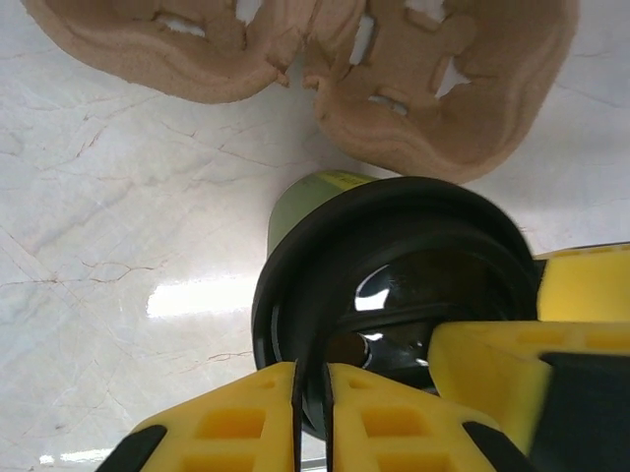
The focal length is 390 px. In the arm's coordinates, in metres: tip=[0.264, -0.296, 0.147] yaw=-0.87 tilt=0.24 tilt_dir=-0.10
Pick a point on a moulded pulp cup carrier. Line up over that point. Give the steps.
Moulded pulp cup carrier: pixel (433, 108)
Spot straight below the gripper: (312, 383)
Error right in the picture ≈ 0.087 m
Error up in the picture ≈ 0.066 m
Picture right, in the arm's axes = (cos(yaw), sin(yaw)) = (cos(-0.87), sin(-0.87)) = (0.645, -0.764)
Picture up, in the arm's axes = (-sin(yaw), cos(yaw)) = (0.764, 0.645)
Move = error right * picture right + error up * picture up = 0.087 * (0.645, -0.764) + 0.066 * (0.764, 0.645) = (0.107, -0.024) m
Goal = tip + move = (0.264, -0.296) + (0.107, -0.024) = (0.371, -0.320) m
Length of the move = sqrt(0.107^2 + (-0.024)^2) = 0.110 m
Already lined up (within 0.02 m)? 0.110 >= 0.02, so no
